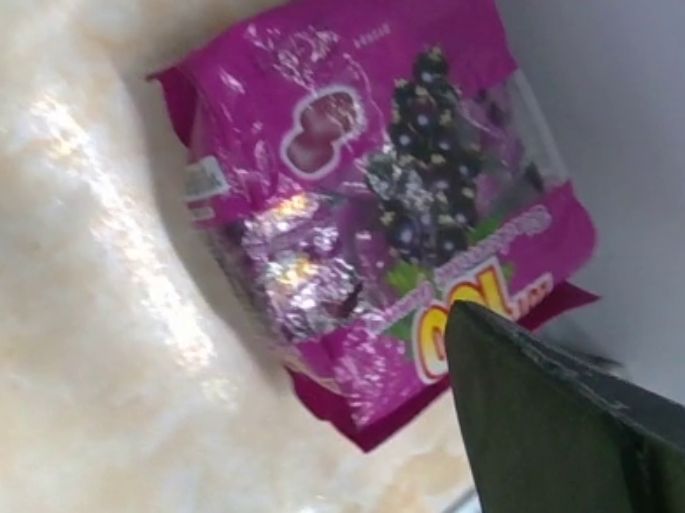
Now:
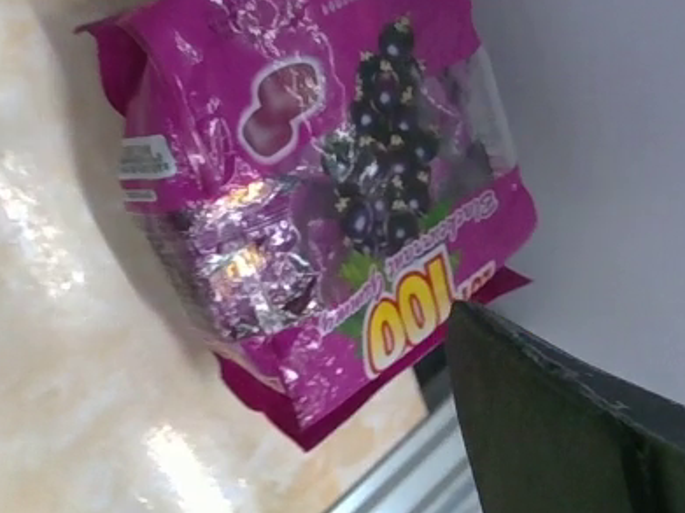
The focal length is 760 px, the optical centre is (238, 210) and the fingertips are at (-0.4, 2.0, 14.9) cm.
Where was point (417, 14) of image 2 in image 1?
[449, 44]
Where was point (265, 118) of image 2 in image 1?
[307, 140]
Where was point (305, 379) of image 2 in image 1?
[357, 378]
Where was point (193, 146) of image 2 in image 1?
[240, 164]
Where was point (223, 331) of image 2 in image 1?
[280, 335]
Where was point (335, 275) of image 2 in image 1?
[382, 282]
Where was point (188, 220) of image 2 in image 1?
[240, 230]
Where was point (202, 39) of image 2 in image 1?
[245, 74]
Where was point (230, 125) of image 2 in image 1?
[273, 146]
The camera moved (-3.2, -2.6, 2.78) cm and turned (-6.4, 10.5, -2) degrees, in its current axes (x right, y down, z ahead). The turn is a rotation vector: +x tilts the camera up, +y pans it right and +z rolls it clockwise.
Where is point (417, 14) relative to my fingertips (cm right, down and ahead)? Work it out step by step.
Same point in image 1: (449, 44)
Lens distortion: small
Corrected for the turn = (449, 44) rotated by (6.4, -10.5, 2) degrees = (316, -35)
Disparity in x = 316 − 417 = -101 px
Pixels from centre = 316 − 238 = 78 px
Depth = (focal length × move right − pixels from centre × move ahead) / disparity = (760 × (-3.2) − 78 × 2.78) / (-101) = (-2432 − 216.84) / (-101) = -2648.84 / (-101) = 26.2 cm
Right of the camera = (x − centre x) × depth / focal length = (417 − 238) × 26.2 / 760 = 6.2 cm
Down from the camera = (y − centre y) × depth / focal length = (14 − 210) × 26.2 / 760 = -6.8 cm
Offset = (right, down, depth) − fingertips = (6.2, -6.8, 26.2) − (-0.4, 2.0, 14.9) = (6.6, -8.8, 11.3) cm
Between the fingers? no
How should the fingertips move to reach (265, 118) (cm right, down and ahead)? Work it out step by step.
Same point in image 1: (307, 140)
Lens distortion: small
Corrected for the turn = (307, 140) rotated by (6.4, -10.5, 2) degrees = (171, 53)
Disparity in x = 171 − 265 = -94 px
Pixels from centre = 171 − 238 = -67 px
Depth = (focal length × move right − pixels from centre × move ahead) / disparity = (760 × (-3.2) − (-67) × 2.78) / (-94) = (-2432 − (-186.26)) / (-94) = -2245.74 / (-94) = 23.9 cm
Right of the camera = (x − centre x) × depth / focal length = (265 − 238) × 23.9 / 760 = 0.8 cm
Down from the camera = (y − centre y) × depth / focal length = (118 − 210) × 23.9 / 760 = -2.9 cm
Offset = (right, down, depth) − fingertips = (0.8, -2.9, 23.9) − (-0.4, 2.0, 14.9) = (1.2, -4.9, 9.0) cm
Between the fingers? no
